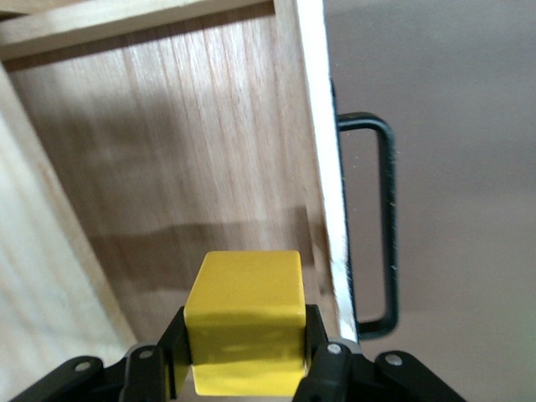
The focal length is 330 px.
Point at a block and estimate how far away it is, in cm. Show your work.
Pixel: (244, 309)
Edges: (184, 323), (306, 323)
Apparent size = 306 - 184 = 122 px
Real size ≈ 5.1 cm
Distance from the camera = focal length × real size / apparent size = 330 × 5.1 / 122 = 13.8 cm
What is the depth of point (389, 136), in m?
0.181
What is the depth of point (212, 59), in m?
0.176
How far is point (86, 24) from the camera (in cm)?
14.8
